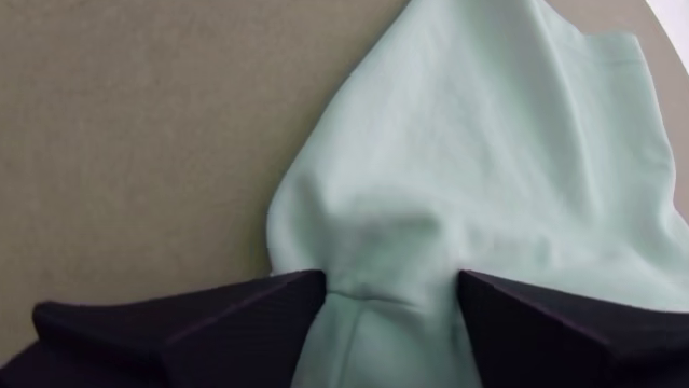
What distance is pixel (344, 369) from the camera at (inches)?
Roughly 4.0 in

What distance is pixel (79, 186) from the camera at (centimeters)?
Roughly 10.9 cm

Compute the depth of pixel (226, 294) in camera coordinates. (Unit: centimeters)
Roughly 6.8 cm

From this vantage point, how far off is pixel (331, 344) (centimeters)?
Roughly 10.4 cm

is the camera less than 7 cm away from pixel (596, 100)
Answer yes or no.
No

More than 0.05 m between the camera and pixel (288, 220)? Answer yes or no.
Yes

